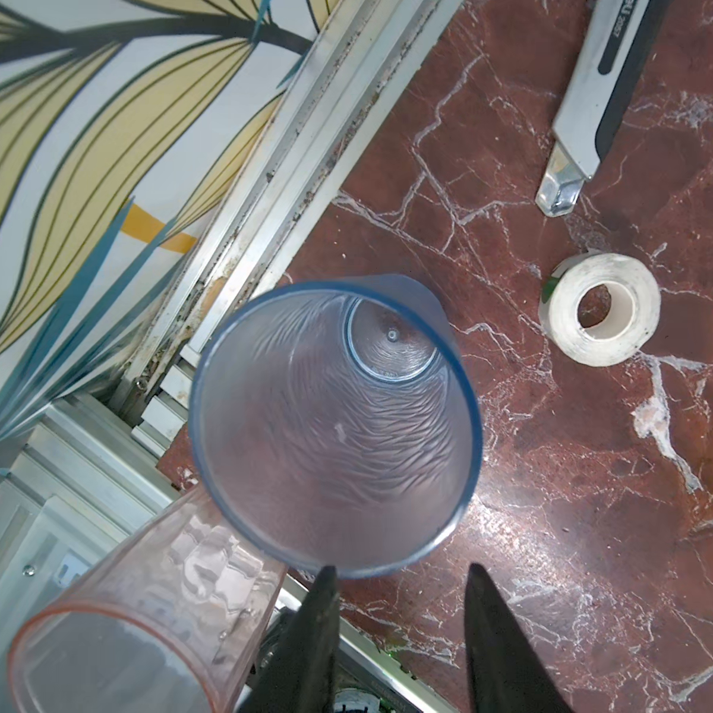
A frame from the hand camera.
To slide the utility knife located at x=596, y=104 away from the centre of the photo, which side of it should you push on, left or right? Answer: left
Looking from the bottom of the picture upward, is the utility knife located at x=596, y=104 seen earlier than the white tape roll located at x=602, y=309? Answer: no
